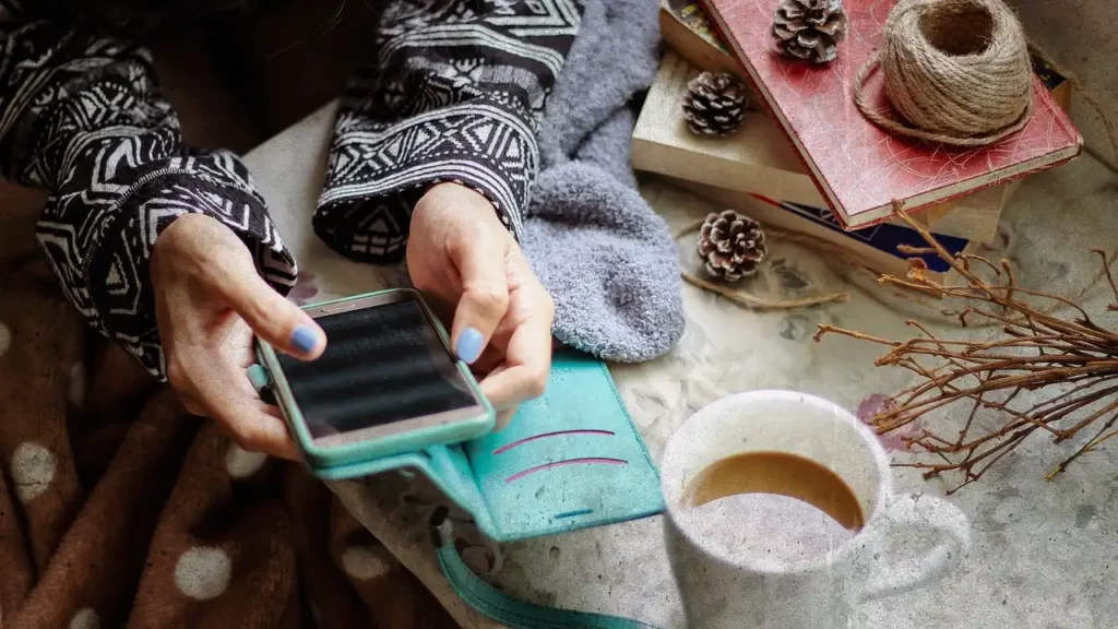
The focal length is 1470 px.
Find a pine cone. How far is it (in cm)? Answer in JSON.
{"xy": [732, 245], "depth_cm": 66.8}
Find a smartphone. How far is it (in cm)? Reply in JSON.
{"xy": [376, 383], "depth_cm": 53.3}
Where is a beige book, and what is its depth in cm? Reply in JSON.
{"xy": [813, 229], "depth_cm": 68.3}
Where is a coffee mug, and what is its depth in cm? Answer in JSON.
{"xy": [795, 577], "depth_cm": 52.0}
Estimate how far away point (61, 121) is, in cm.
66.8
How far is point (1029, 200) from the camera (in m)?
0.683
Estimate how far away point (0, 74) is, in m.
0.667
